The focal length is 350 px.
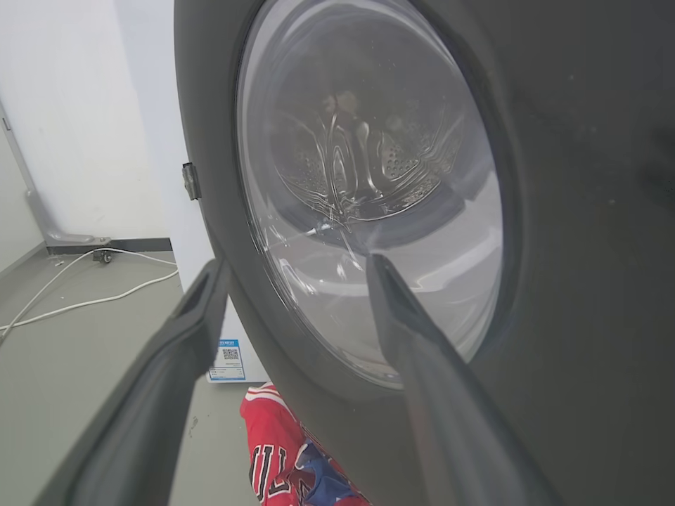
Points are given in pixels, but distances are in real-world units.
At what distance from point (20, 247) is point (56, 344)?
0.416 metres

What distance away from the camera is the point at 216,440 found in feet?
1.951

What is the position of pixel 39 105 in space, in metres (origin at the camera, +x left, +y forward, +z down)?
(0.843, 0.882, -0.420)

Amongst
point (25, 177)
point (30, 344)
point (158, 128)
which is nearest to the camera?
point (158, 128)

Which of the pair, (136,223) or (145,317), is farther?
(136,223)

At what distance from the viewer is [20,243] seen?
972 millimetres

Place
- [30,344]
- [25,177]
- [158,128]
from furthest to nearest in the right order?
[25,177]
[30,344]
[158,128]

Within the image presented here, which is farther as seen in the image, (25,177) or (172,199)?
(25,177)

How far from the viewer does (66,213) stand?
1060 mm

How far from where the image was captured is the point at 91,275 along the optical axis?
104.1 cm

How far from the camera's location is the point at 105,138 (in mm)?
943

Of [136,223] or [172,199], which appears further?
[136,223]

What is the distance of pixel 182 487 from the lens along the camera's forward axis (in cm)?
52.5

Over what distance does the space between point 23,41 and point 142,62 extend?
796 millimetres

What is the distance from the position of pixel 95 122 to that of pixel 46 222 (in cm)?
40.9

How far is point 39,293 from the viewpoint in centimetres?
95.6

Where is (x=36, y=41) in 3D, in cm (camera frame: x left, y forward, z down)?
(78.2, 79.6, -55.4)

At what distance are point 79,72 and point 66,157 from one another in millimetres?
265

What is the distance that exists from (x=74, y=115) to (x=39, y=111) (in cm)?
10.7

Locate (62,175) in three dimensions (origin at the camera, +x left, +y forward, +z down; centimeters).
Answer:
(85.6, 99.5, -24.2)

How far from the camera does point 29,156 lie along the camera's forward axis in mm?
955

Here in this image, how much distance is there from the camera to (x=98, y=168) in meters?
0.990

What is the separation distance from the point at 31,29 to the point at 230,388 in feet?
3.378
